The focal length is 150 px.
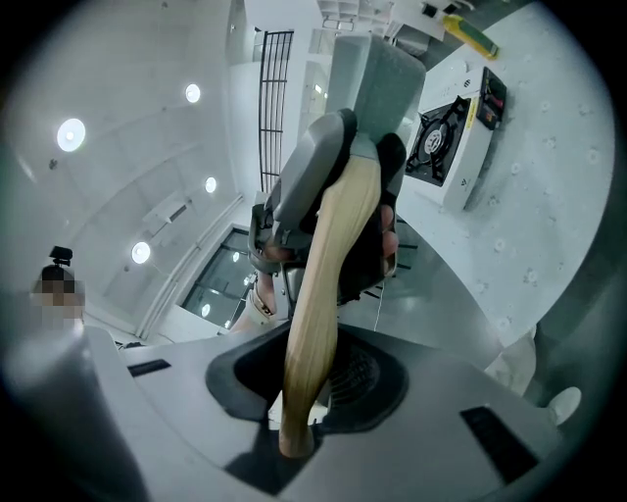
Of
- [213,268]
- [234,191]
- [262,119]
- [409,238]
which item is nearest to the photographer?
[409,238]

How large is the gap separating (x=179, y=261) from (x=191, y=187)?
8.095 feet

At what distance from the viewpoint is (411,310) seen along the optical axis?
124.8 cm

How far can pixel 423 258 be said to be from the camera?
130.6cm

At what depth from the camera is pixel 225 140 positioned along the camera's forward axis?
171.84 inches

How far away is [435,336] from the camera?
86.4 cm

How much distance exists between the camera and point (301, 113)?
11.335ft

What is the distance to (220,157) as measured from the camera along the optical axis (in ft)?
14.870

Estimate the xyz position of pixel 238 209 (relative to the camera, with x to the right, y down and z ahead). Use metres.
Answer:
(-3.321, -1.786, 6.044)

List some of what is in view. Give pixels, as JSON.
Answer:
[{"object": "wooden handle", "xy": [324, 284]}]

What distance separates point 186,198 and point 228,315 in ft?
13.243

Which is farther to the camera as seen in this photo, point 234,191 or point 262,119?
point 234,191

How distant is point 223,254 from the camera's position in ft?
16.675

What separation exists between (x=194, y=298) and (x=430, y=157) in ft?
18.983

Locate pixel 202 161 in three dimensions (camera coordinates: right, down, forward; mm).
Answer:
(-3808, -3027, 3928)

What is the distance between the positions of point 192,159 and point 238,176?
81.47 inches

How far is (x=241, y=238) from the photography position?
5686 mm

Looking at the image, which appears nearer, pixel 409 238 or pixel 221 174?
pixel 409 238
